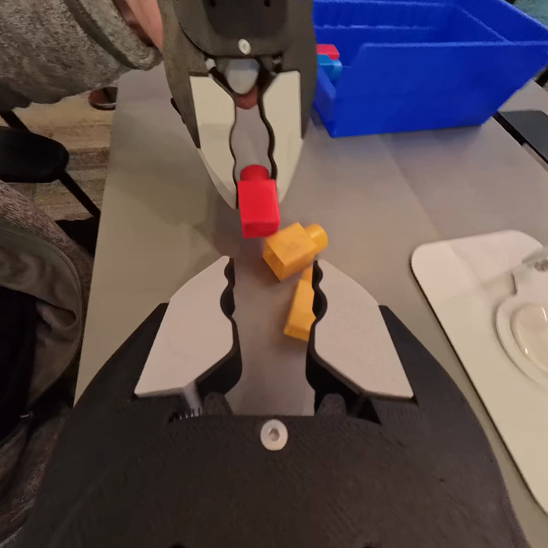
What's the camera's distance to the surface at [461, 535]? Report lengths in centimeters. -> 3.8
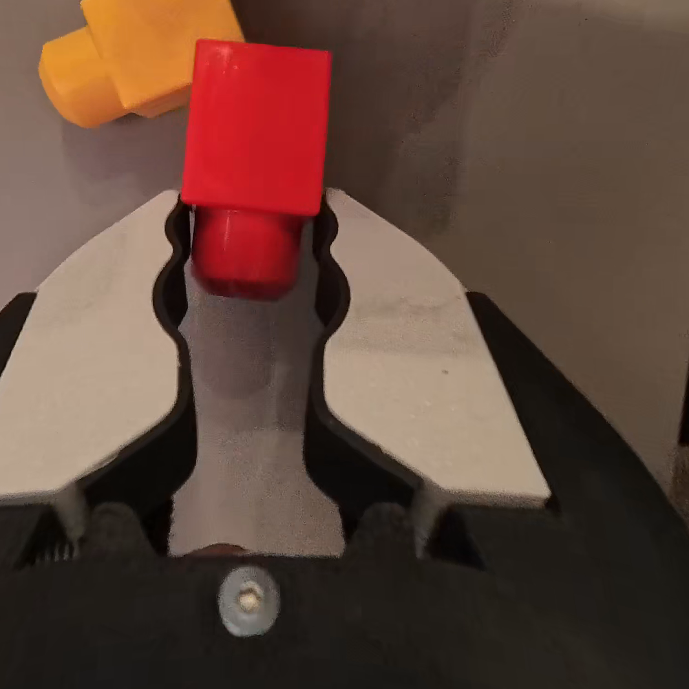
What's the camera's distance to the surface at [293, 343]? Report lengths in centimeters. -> 18.7
